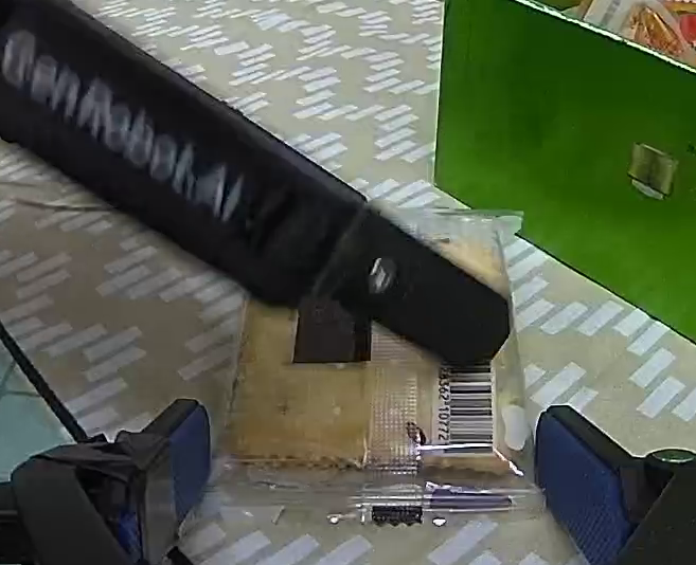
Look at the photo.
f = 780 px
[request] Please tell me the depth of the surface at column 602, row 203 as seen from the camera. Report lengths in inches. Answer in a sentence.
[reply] In camera coordinates, the surface at column 602, row 203 has a depth of 7.6 inches.
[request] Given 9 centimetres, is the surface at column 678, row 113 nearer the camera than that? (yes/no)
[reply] no
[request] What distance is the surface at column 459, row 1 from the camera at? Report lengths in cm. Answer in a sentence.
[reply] The surface at column 459, row 1 is at a depth of 20.2 centimetres.
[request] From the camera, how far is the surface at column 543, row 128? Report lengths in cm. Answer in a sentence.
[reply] The camera is separated from the surface at column 543, row 128 by 19.9 centimetres.
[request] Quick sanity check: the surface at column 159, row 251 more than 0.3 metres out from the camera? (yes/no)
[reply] no
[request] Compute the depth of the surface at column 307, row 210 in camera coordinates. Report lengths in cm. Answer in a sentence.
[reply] From the viewpoint of this photo, the surface at column 307, row 210 is 11.1 centimetres away.
